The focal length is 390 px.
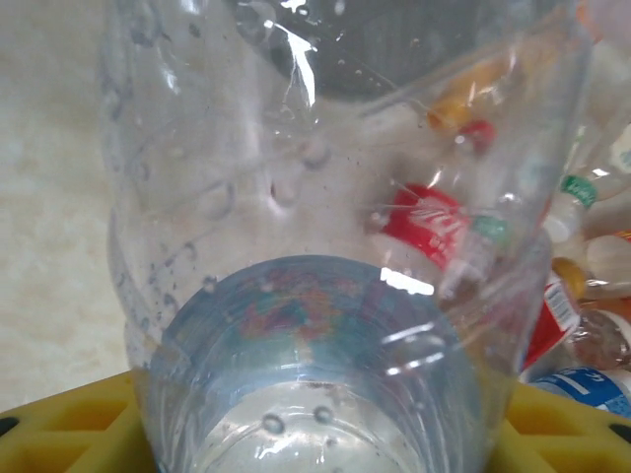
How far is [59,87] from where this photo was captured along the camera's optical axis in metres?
0.255

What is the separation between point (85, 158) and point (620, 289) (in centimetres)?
44.8

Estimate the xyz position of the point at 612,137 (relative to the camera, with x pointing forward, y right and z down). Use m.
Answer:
(0.323, 0.256, -0.086)

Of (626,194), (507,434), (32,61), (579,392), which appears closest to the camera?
(507,434)

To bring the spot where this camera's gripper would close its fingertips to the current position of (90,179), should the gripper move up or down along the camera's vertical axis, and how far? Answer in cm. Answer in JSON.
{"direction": "up", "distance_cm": 7.5}

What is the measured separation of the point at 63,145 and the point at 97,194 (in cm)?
3.8

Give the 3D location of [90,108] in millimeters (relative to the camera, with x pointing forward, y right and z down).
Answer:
(260, -148, -88)

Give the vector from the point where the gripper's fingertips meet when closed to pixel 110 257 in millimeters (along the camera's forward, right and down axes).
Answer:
(167, -135, -22)

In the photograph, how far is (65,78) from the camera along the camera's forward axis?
0.256 metres

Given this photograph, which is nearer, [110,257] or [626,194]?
[110,257]

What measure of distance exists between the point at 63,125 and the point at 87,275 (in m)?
0.101

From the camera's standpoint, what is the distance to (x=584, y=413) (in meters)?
0.067

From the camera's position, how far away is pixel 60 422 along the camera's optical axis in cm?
6.6

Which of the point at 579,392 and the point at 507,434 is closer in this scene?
the point at 507,434

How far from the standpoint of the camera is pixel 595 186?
0.332 m

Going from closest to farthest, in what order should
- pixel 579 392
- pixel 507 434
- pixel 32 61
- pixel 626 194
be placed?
pixel 507 434, pixel 32 61, pixel 579 392, pixel 626 194

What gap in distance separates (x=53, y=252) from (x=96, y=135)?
0.272 ft

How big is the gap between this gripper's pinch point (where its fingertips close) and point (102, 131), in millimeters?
244

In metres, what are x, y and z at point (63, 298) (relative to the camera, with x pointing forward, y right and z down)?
(0.253, -0.162, 0.038)

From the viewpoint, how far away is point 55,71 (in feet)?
0.834

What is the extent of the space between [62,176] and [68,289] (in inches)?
2.93

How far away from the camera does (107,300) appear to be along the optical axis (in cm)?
26.1

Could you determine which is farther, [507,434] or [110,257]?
[110,257]

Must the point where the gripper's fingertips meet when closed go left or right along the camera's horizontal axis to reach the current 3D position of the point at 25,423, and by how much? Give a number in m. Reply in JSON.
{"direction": "left", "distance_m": 0.047}

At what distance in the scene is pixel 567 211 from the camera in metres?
0.321

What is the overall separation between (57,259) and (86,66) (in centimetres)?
13.1

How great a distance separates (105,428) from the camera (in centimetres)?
6.7
